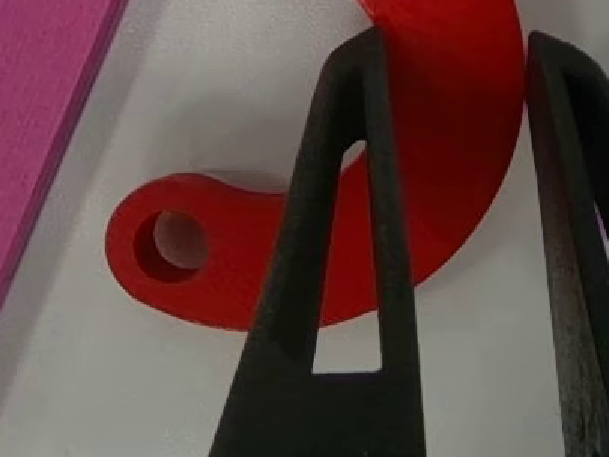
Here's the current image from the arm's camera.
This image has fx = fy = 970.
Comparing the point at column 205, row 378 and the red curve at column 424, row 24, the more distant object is the point at column 205, row 378.
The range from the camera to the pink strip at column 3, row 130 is thirteen centimetres.
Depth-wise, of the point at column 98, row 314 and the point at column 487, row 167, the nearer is the point at column 487, row 167.
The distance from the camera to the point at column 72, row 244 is fourteen centimetres.
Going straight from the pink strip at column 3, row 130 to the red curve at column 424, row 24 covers six centimetres.
